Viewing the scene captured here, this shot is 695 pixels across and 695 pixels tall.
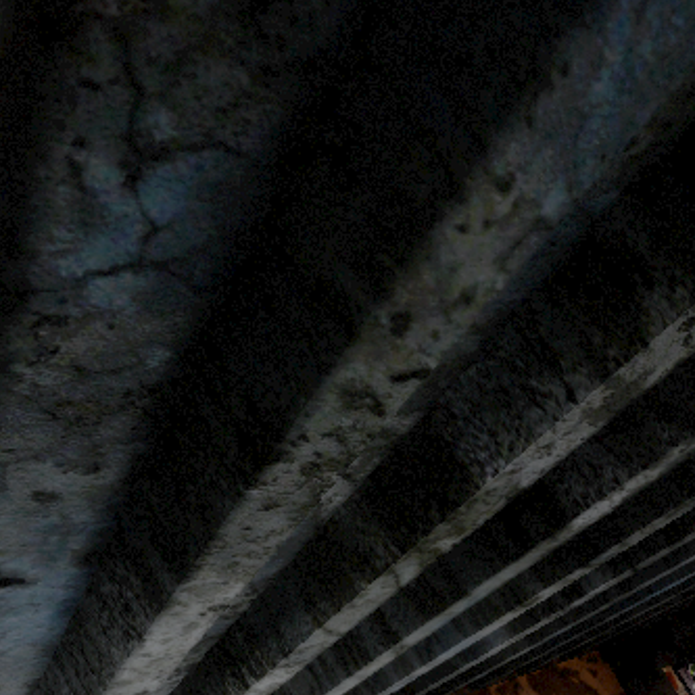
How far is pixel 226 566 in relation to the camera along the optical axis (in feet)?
3.56

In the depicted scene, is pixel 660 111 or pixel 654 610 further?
pixel 654 610

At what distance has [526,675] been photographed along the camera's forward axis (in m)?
5.08

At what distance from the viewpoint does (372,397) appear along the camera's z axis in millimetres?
832

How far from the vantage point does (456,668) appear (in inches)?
131

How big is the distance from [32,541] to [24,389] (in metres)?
0.43

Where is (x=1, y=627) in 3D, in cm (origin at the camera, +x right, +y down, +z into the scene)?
(-74, 60, 133)

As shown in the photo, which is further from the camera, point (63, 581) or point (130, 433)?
point (63, 581)

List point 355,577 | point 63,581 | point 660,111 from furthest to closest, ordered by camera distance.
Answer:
point 355,577, point 63,581, point 660,111

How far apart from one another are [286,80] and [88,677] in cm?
139

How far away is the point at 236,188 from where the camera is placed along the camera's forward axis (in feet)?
2.38

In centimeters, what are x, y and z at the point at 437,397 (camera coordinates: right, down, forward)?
(17, 10, 126)

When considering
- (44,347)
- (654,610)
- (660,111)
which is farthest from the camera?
(654,610)

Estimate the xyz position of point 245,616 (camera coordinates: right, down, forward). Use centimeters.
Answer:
(-30, 79, 185)

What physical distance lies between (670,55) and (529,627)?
2909 millimetres

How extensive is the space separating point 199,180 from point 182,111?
0.25ft

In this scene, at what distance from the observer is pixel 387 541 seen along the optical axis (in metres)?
1.43

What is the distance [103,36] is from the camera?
0.56 metres

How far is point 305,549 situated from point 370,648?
0.87m

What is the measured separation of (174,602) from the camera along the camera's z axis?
112cm

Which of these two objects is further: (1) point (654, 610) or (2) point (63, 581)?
(1) point (654, 610)

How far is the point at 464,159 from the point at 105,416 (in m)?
0.61

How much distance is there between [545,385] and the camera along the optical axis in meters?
1.13
